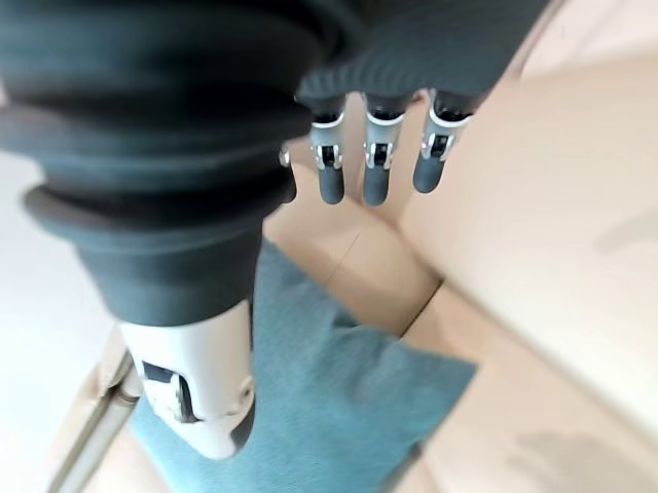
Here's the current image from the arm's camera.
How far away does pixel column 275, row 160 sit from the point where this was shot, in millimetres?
65 mm.
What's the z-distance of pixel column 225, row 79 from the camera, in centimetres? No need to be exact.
5 cm.
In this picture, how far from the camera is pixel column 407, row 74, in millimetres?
77 mm.
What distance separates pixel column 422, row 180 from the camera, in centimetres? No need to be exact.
18 cm.
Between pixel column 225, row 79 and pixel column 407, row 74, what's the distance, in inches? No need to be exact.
2 in.
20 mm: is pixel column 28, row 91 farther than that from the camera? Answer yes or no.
Yes.
